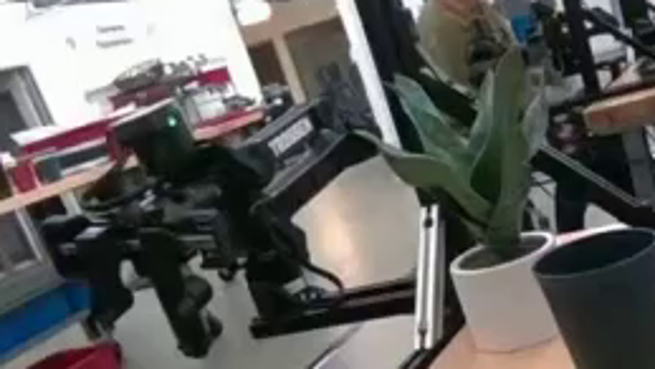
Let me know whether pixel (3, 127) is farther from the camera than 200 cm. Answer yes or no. yes
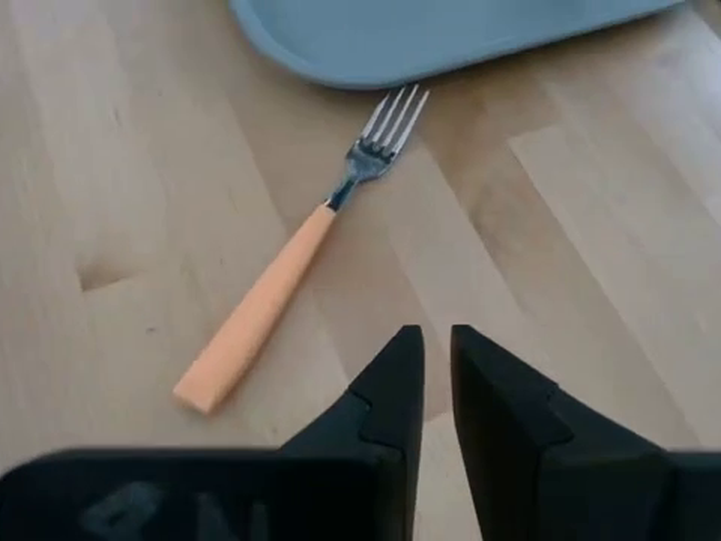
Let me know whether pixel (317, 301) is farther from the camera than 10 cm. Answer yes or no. yes
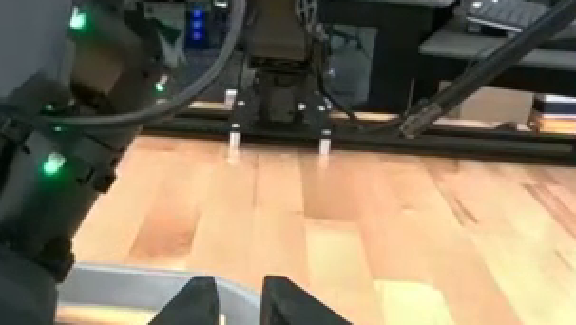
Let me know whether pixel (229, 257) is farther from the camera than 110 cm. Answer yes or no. no
